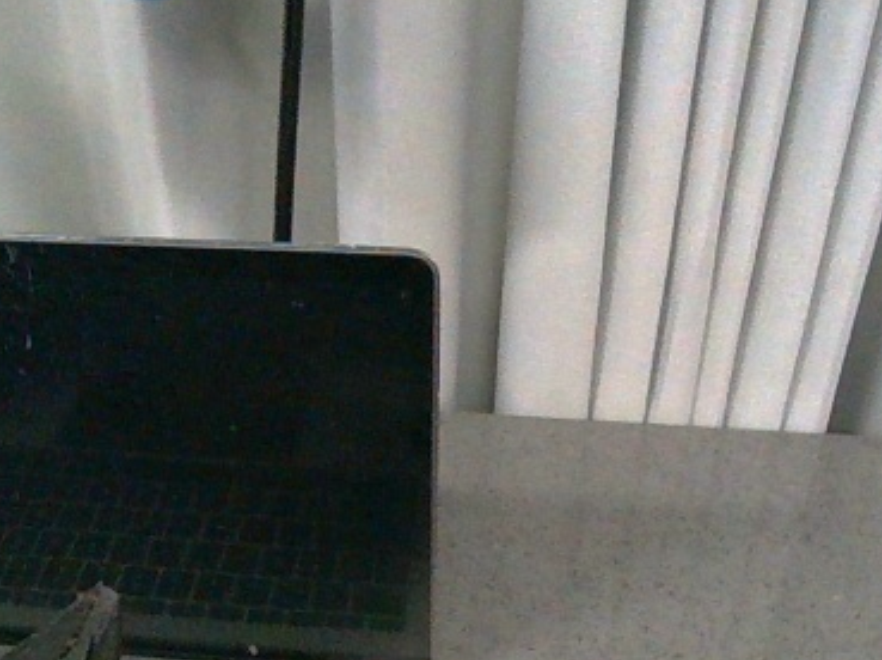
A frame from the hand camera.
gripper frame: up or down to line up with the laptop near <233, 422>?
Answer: down
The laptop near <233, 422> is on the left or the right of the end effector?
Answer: left
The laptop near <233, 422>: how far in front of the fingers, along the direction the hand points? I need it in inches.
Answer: 8.5
